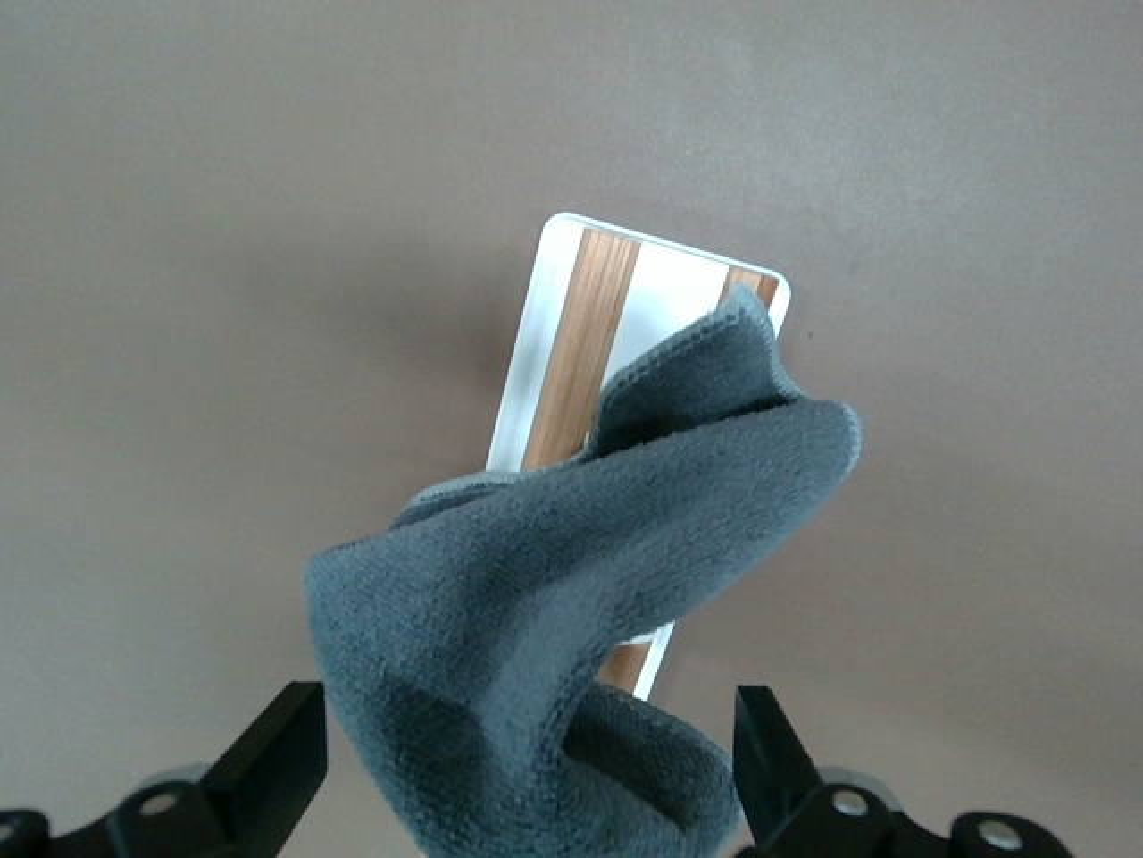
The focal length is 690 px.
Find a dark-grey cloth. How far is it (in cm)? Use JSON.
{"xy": [467, 624], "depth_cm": 15.4}
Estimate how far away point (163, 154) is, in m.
0.30
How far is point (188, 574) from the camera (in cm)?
36.2
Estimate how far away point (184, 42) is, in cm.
28.7
